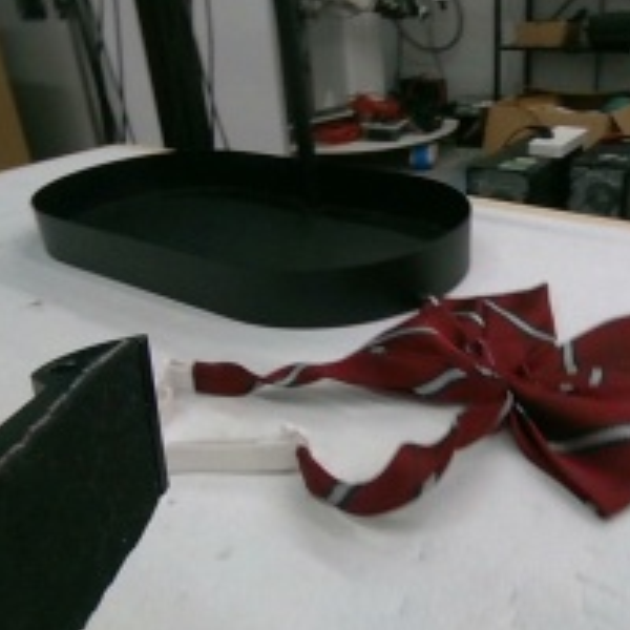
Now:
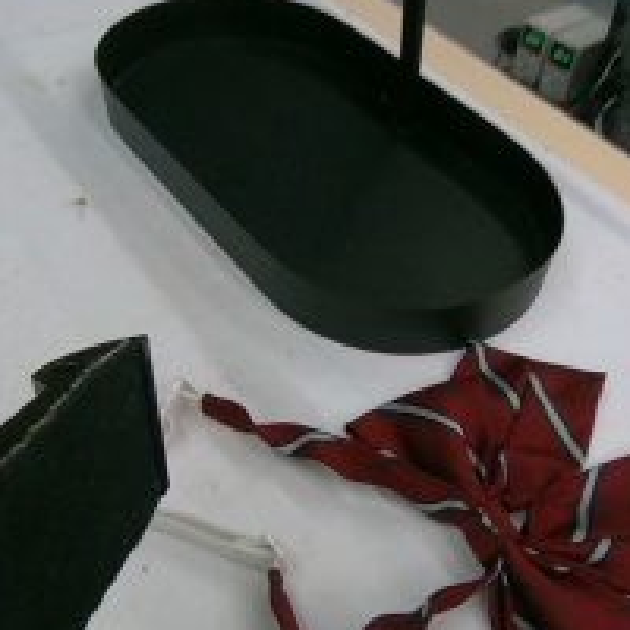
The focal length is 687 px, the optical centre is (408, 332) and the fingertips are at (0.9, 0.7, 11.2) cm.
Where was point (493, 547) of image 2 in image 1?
[499, 388]
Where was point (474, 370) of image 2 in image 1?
[434, 309]
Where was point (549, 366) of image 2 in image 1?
[498, 296]
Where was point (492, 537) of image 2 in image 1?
[496, 381]
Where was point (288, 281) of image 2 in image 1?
[251, 284]
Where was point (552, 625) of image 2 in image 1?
[576, 420]
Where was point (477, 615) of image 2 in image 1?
[505, 452]
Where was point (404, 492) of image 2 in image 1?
[403, 388]
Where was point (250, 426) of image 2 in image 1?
[247, 379]
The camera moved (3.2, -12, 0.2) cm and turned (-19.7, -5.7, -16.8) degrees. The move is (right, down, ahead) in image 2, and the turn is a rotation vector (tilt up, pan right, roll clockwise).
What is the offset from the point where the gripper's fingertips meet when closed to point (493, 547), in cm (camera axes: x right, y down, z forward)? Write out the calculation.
Same point in image 1: (499, 388)
Lens distortion: small
Corrected for the turn = (499, 388) rotated by (19.7, 5.7, 16.8) degrees = (587, 186)
Shift in y = 186 − 547 = -361 px
Pixels from centre = 186 − 332 = -146 px
Depth = (focal length × move down − pixels from centre × move ahead) / shift = (687 × (-12) − (-146) × 0.2) / (-361) = (-8244 − (-29.2)) / (-361) = -8214.8 / (-361) = 22.8 cm
Right of the camera = (x − centre x) × depth / focal length = (493 − 408) × 22.8 / 687 = 2.8 cm
Down from the camera = (y − centre y) × depth / focal length = (547 − 332) × 22.8 / 687 = 7.1 cm
From the fingertips = (right, down, depth) − fingertips = (2.8, 7.1, 22.8) − (0.9, 0.7, 11.2) = (1.9, 6.4, 11.6) cm
If I closed now, would that point be between the fingertips? no
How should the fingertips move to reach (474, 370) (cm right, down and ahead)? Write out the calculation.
Same point in image 1: (434, 309)
Lens distortion: small
Corrected for the turn = (434, 309) rotated by (19.7, 5.7, 16.8) degrees = (550, 82)
Shift in y = 82 − 370 = -288 px
Pixels from centre = 82 − 332 = -250 px
Depth = (focal length × move down − pixels from centre × move ahead) / shift = (687 × (-12) − (-250) × 0.2) / (-288) = (-8244 − (-50)) / (-288) = -8194 / (-288) = 28.5 cm
Right of the camera = (x − centre x) × depth / focal length = (474 − 408) × 28.5 / 687 = 2.7 cm
Down from the camera = (y − centre y) × depth / focal length = (370 − 332) × 28.5 / 687 = 1.6 cm
From the fingertips = (right, down, depth) − fingertips = (2.7, 1.6, 28.5) − (0.9, 0.7, 11.2) = (1.8, 0.9, 17.3) cm
If I closed now, would that point be between the fingertips? no
